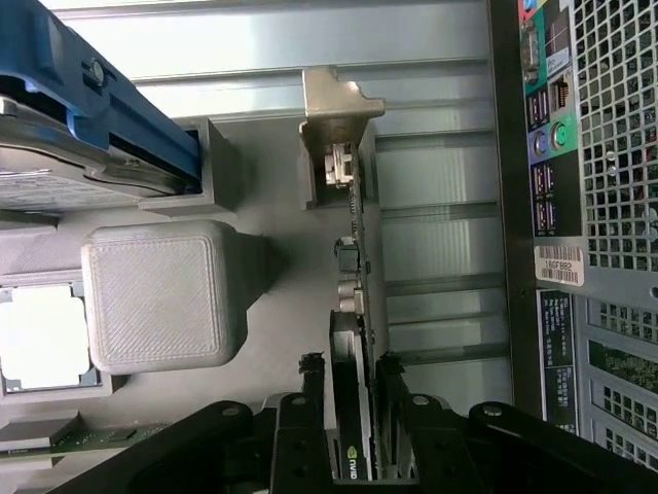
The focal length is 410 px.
> whether the point at column 593, row 146 is farther from the viewer than the point at column 66, row 386
Reply YES or NO.
NO.
> Depth to the point at column 379, row 73, please. Use mm. Just the number.
219
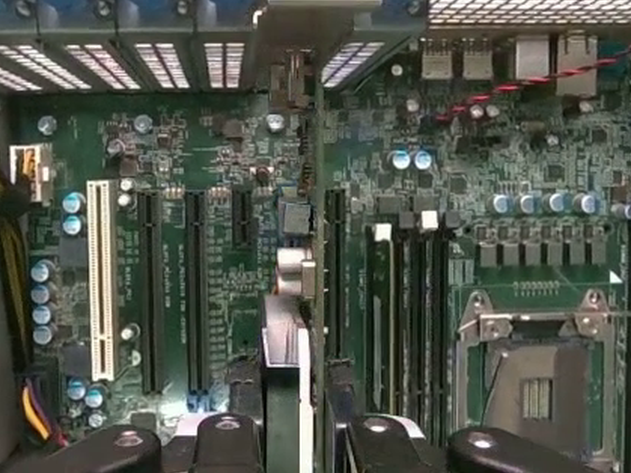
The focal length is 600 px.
> whether the point at column 603, row 217 is farther from the viewer than the point at column 301, row 410
Reply YES or NO.
YES.
> Depth to the point at column 235, row 418, please. Use mm. Just the number.
114
